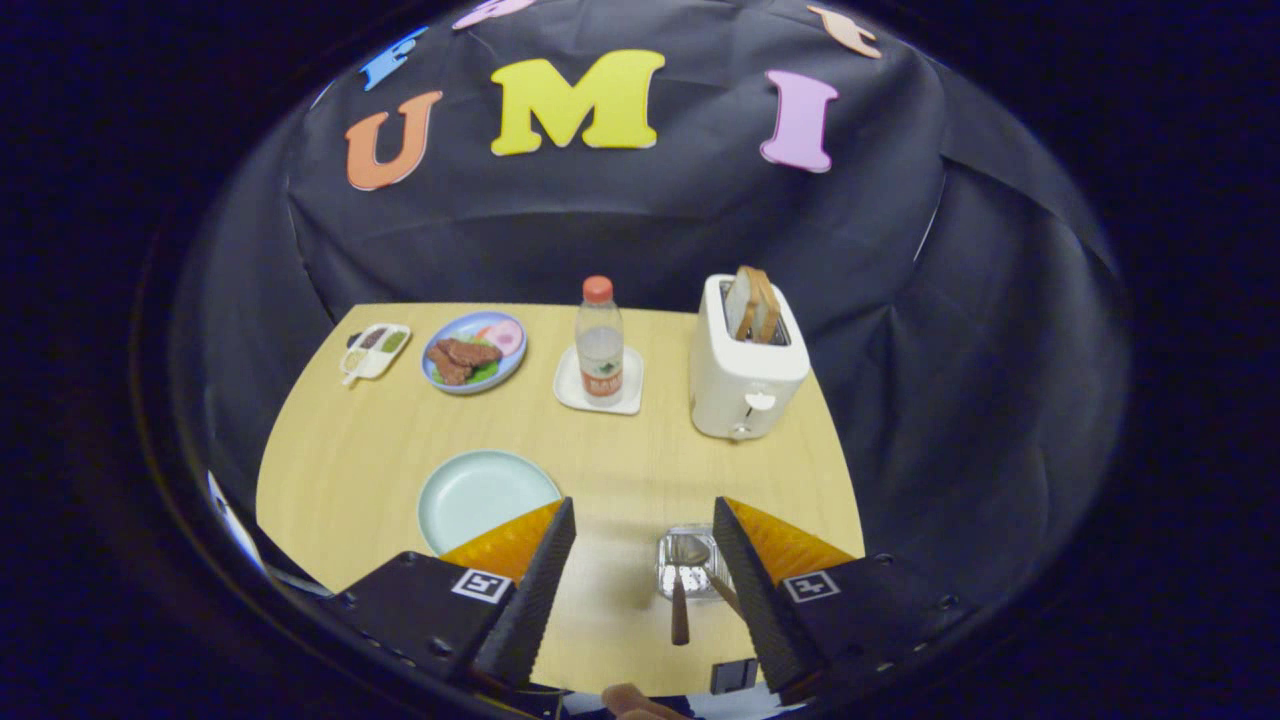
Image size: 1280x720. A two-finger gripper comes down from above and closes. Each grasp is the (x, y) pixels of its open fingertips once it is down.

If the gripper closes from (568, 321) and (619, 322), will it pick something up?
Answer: No

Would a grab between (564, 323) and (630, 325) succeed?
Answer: No

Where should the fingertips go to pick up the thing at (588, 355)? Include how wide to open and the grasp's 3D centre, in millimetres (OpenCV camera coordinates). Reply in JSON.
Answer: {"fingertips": [[575, 299], [622, 301]], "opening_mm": 53, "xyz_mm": [-56, -85, 347]}

